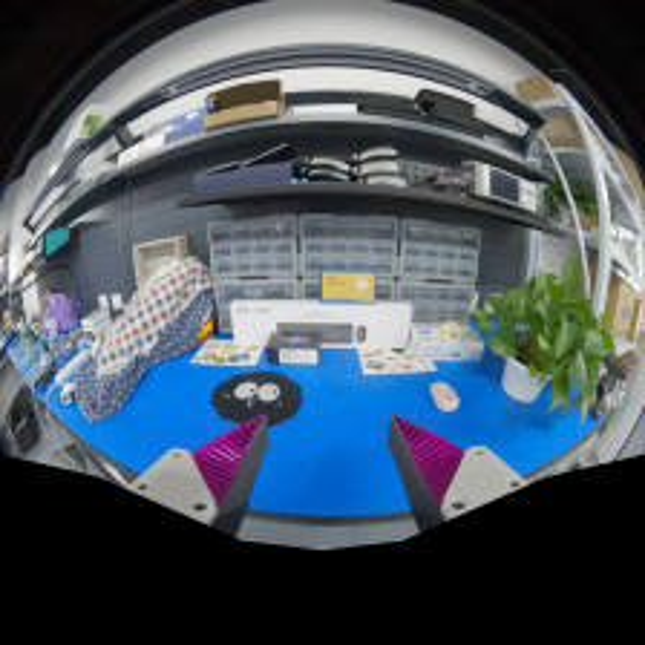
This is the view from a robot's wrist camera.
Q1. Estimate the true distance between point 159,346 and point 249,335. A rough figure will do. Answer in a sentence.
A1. The Euclidean distance from point 159,346 to point 249,335 measures 11 in.

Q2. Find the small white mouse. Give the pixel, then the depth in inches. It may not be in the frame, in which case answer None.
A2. 444,398, 19 in

